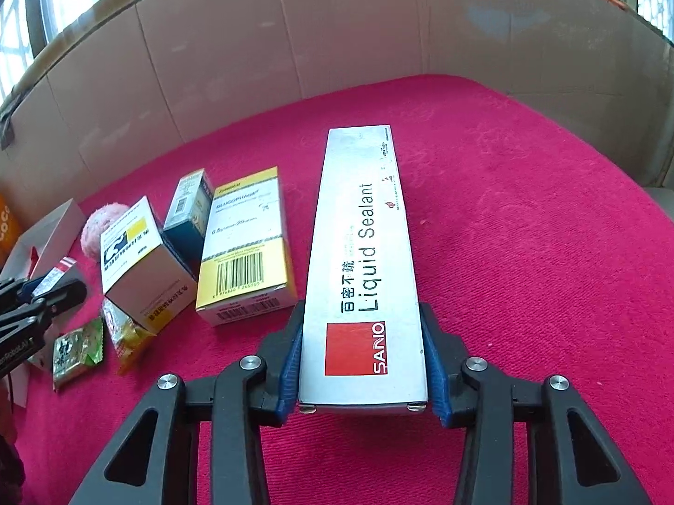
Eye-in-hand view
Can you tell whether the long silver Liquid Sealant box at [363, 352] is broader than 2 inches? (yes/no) No
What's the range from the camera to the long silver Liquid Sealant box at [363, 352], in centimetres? Approx. 8.6 centimetres
